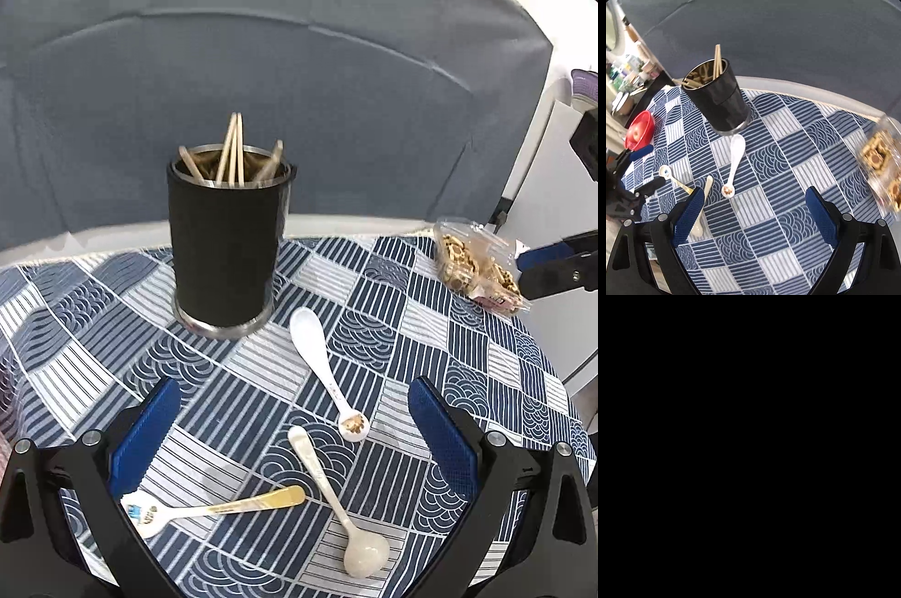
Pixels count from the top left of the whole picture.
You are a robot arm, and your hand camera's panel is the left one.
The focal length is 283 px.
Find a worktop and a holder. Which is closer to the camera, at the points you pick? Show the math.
Worktop: at (501, 323), depth ~ 38.8 cm
Holder: at (227, 244), depth ~ 20.6 cm
Depths: 20.6 < 38.8
Closer to the camera: holder
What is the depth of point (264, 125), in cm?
32.4
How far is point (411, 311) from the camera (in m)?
0.36
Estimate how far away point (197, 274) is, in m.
0.23
